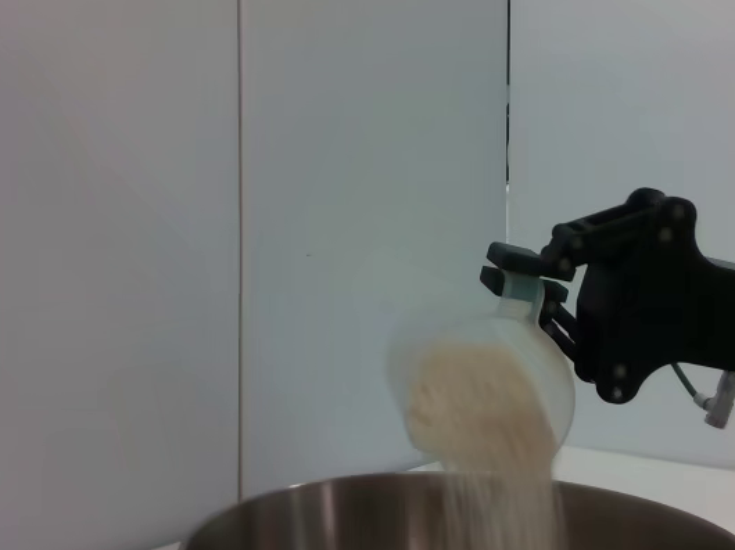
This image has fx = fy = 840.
Between the spot at <415, 532> and the spot at <429, 39>, which is at greater depth? Answer in a sentence.
When the spot at <415, 532> and the spot at <429, 39> are compared by camera distance, the farther is the spot at <429, 39>.
What's the camera's distance to the spot at <297, 230>? Answer in a sentence.
The distance from the camera to the spot at <297, 230> is 27.2 inches.
how far away is the spot at <420, 297> from the camera in this shot
Answer in a sentence.
From the lens, the spot at <420, 297> is about 32.4 inches away.
Check if the spot at <633, 330> is closer to camera than the spot at <379, 139>. True or false?
True
Depth estimate for the spot at <437, 0>, please. Answer in a sentence.
The distance between the camera and the spot at <437, 0> comes out to 33.0 inches.
What's the distance between the spot at <379, 139> and the spot at <429, 39>? Answer in a sentence.
The actual distance between the spot at <379, 139> and the spot at <429, 39> is close to 5.1 inches.
